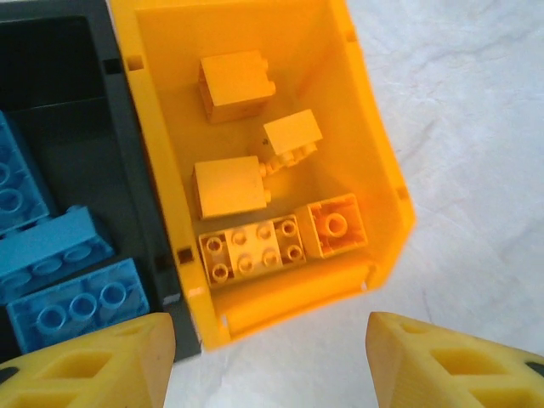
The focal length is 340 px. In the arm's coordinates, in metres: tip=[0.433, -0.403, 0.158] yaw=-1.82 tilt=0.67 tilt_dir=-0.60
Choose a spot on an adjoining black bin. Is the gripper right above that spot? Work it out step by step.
Adjoining black bin: pixel (85, 144)
Spot straight below the gripper: (221, 296)
Error right in the picture ≈ -0.083 m
Error up in the picture ≈ 0.092 m
Picture right, in the arm's axes = (cos(yaw), sin(yaw)) = (cos(-1.82), sin(-1.82)) = (-0.247, -0.969)
Picture up, in the arm's axes = (-sin(yaw), cos(yaw)) = (0.969, -0.247)
Move = error right × picture right + error up × picture up = -0.083 × (-0.247, -0.969) + 0.092 × (0.969, -0.247) = (0.110, 0.058) m
New position = tip + move = (0.433, -0.403) + (0.110, 0.058) = (0.543, -0.345) m
Distance to move = √(0.110² + 0.058²) = 0.124 m
Lined up (within 0.02 m)? 0.124 ≥ 0.02, so no
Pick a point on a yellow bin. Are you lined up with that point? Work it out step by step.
Yellow bin: pixel (378, 161)
Spot straight below the gripper: (221, 296)
Error right in the picture ≈ 0.077 m
Error up in the picture ≈ 0.071 m
Picture right, in the arm's axes = (cos(yaw), sin(yaw)) = (cos(-1.82), sin(-1.82)) = (-0.247, -0.969)
Picture up, in the arm's axes = (-sin(yaw), cos(yaw)) = (0.969, -0.247)
Move = error right × picture right + error up × picture up = 0.077 × (-0.247, -0.969) + 0.071 × (0.969, -0.247) = (0.050, -0.092) m
New position = tip + move = (0.433, -0.403) + (0.050, -0.092) = (0.483, -0.495) m
Distance to move = √(0.050² + (-0.092)²) = 0.105 m
Lined up (within 0.02 m)? 0.105 ≥ 0.02, so no
